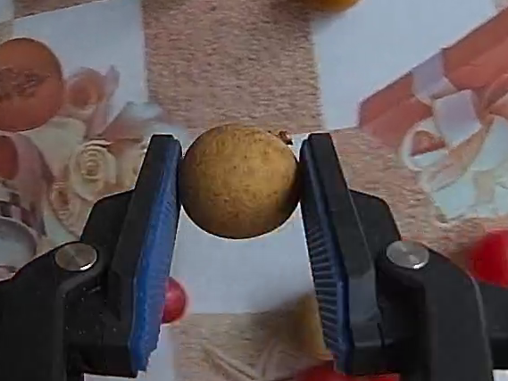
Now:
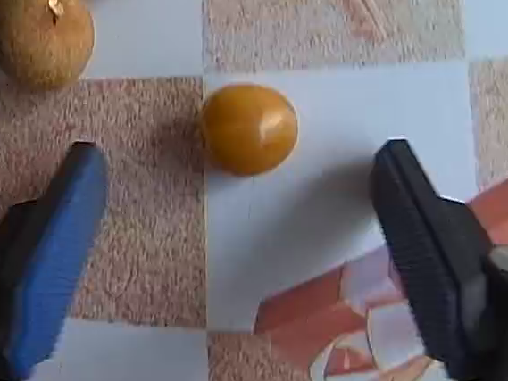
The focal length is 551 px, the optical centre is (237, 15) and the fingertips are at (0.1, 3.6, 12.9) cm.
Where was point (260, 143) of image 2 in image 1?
out of view
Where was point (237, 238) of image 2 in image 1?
[337, 59]
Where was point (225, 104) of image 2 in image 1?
out of view
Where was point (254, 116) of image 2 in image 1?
out of view
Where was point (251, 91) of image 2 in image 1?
out of view
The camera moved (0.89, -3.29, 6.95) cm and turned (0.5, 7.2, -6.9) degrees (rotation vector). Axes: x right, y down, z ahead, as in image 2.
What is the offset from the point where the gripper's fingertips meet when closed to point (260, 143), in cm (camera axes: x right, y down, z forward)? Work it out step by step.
Match in image 1: out of view, so can't triangulate
Estimated depth ≈ 11.4 cm
Right of the camera = (x − centre x) × depth / focal length = (260 − 237) × 11.4 / 551 = 0.5 cm
Down from the camera = (y − centre y) × depth / focal length = (143 − 15) × 11.4 / 551 = 2.6 cm
Offset = (right, down, depth) − fingertips = (0.5, 2.6, 11.4) − (0.1, 3.6, 12.9) = (0.4, -1.0, -1.5) cm
Between the fingers? maybe
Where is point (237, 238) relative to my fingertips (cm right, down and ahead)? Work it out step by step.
Match in image 1: (337, 59)
Lens distortion: significant, but it mostly cancels in the depth
Without the rotation = (337, 59) rotated by (-0.5, -7.2, 6.9) degrees = (261, 71)
Parallax in y = 71 − 238 = -167 px
Pixels from centre = 71 − 15 = 56 px
Depth = (focal length × move down − pixels from centre × move ahead) / parallax = (551 × (-3.29) − 56 × 6.95) / (-167) = (-1812.79 − 389.2) / (-167) = -2201.99 / (-167) = 13.2 cm
Right of the camera ≈ 0.0 cm
Down from the camera ≈ 5.7 cm
Offset = (right, down, depth) − fingertips = (0.0, 5.7, 13.2) − (0.1, 3.6, 12.9) = (-0.1, 2.1, 0.3) cm
Between the fingers? no
